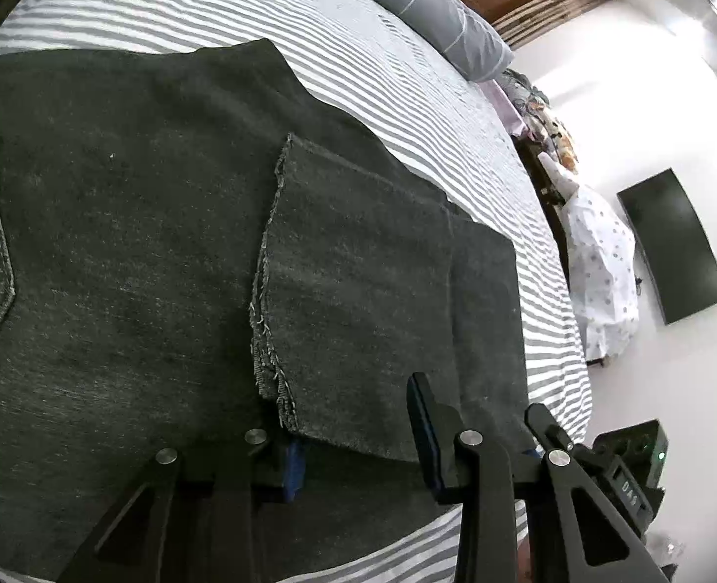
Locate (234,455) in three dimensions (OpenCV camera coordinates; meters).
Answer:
(-0.032, 0.042, 0.065)

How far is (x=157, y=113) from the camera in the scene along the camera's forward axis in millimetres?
98

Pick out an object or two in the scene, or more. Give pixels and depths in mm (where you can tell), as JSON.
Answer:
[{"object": "dark wall-mounted screen", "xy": [671, 243]}, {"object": "grey pillow", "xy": [439, 21]}, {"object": "grey-and-white striped sheet", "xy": [371, 56], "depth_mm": 297}, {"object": "frayed hem", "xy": [261, 312], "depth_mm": 110}]

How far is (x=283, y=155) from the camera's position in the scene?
140mm

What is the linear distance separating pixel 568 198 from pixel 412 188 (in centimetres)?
171.3

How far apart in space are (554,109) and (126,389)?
10.119 ft

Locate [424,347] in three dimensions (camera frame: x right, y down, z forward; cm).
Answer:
(3.6, 3.0, 16.1)

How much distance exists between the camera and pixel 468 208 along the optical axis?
29.8 centimetres

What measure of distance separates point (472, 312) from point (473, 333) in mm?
15

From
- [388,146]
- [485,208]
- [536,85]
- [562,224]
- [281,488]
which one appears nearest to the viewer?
[281,488]

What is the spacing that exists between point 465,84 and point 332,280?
927 mm

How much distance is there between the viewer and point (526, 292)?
1.169 feet

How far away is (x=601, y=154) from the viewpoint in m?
1.56

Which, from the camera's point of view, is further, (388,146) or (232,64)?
(388,146)

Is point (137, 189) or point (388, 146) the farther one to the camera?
point (388, 146)

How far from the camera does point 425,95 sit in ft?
1.20

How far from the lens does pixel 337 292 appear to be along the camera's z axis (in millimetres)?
136

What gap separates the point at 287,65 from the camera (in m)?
0.15
